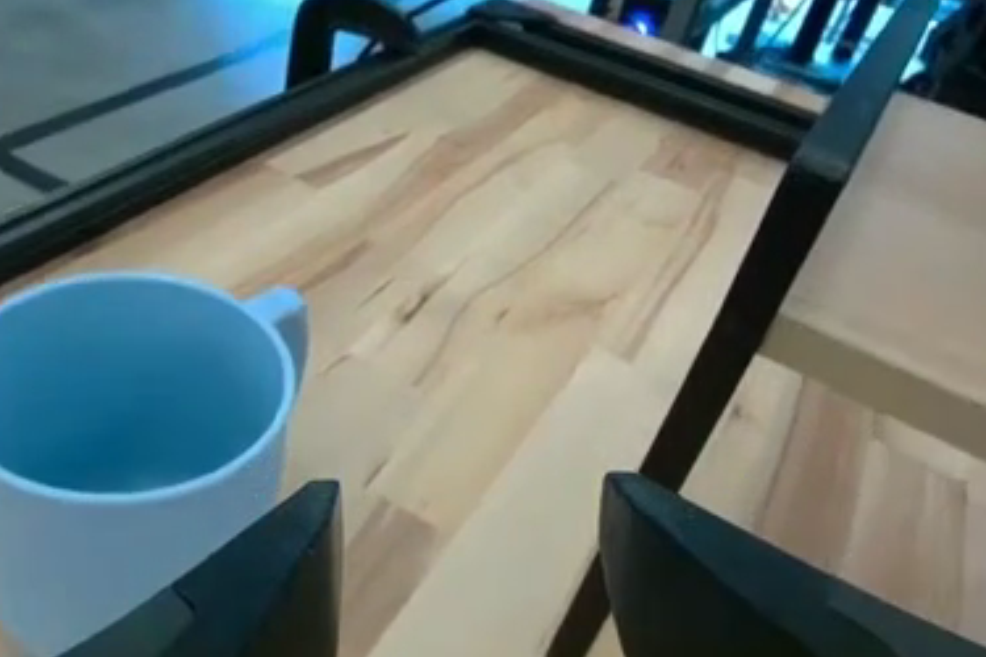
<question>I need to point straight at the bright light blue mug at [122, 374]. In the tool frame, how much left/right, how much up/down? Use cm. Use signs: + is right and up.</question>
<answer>-9.3, -3.6</answer>
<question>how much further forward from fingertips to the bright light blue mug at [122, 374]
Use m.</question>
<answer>0.148</answer>
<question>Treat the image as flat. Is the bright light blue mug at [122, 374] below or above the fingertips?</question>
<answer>above</answer>
